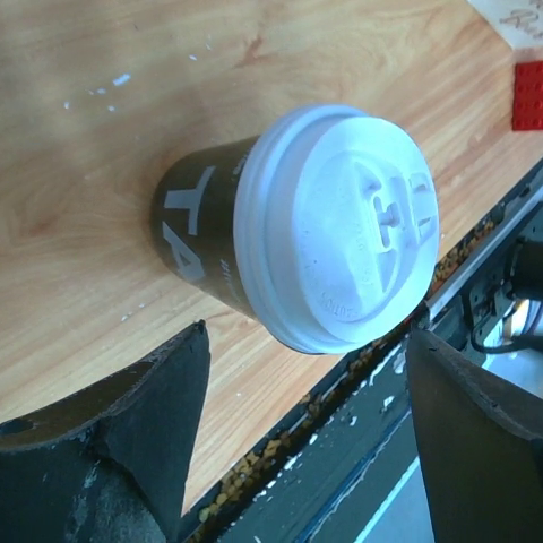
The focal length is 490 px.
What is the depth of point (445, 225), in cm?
41.8
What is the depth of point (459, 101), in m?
0.405
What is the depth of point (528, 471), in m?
0.067
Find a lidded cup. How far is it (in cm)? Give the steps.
Location: (321, 226)
Edge pixels: (261, 134), (349, 351)
Apparent size = sqrt((349 - 261)**2 + (351 - 134)**2) = 234 px
Actual size ~ 8.0 cm
Depth = focal length * actual size / apparent size = 490 * 8.0 / 234 = 16.8 cm
